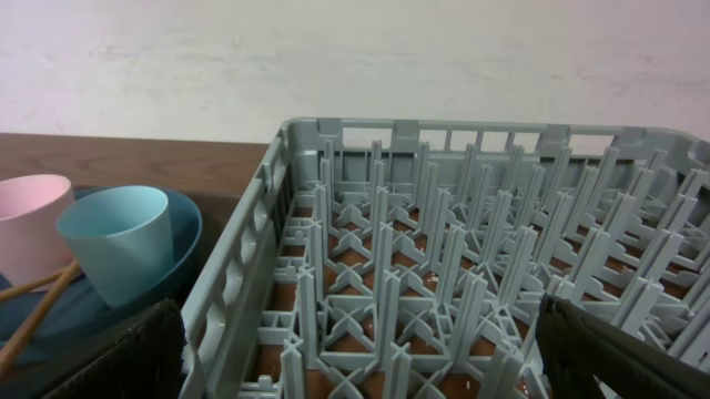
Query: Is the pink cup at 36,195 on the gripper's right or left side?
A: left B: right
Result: A
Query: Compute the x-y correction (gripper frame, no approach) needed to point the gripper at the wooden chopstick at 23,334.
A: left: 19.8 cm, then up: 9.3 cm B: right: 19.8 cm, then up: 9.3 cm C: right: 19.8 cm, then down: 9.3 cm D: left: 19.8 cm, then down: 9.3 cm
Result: D
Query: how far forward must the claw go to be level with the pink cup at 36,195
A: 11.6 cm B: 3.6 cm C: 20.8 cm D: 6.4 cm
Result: C
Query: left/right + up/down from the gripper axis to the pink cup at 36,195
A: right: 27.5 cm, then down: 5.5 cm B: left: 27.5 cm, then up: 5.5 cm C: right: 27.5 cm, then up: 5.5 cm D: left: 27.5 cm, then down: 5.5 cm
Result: D
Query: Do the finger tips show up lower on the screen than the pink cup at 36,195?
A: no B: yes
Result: B
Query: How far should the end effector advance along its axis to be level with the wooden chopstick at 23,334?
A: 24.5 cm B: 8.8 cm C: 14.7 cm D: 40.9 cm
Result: B
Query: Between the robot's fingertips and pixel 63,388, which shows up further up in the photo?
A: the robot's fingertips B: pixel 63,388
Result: A
